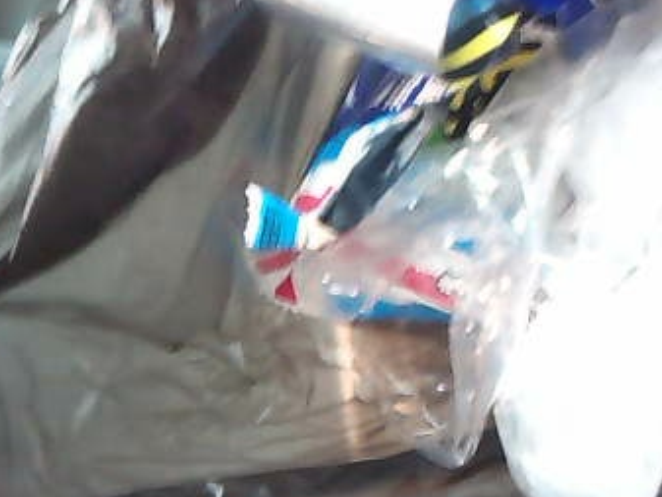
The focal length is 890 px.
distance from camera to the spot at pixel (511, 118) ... 182 millimeters.
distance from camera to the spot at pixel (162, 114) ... 189 millimeters.
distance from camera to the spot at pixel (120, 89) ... 178 millimeters.
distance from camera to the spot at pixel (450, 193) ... 190 millimeters.
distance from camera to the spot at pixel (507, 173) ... 184 millimeters.
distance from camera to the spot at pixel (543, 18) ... 175 millimeters.
